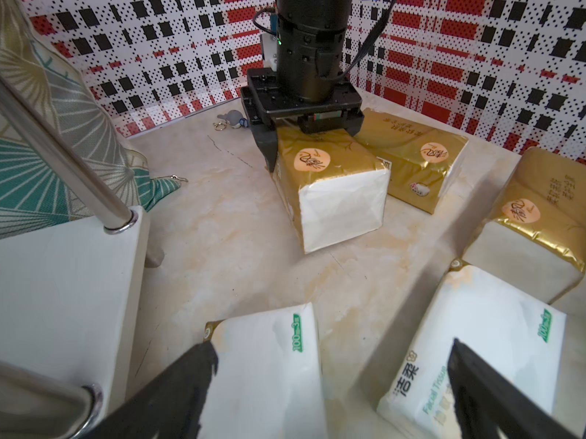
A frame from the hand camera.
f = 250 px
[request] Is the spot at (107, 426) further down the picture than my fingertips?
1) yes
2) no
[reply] 1
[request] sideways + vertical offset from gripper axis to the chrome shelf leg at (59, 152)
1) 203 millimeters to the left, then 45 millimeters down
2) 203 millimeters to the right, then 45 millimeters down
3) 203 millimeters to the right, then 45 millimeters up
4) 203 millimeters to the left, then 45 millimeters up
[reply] 4
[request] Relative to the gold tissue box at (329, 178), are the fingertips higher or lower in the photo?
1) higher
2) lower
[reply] 2
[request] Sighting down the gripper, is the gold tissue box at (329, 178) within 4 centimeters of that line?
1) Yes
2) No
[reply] 1
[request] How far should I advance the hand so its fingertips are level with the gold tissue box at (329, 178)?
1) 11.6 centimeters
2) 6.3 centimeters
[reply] 1
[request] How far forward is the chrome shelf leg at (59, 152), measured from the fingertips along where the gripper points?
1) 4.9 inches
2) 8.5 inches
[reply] 1
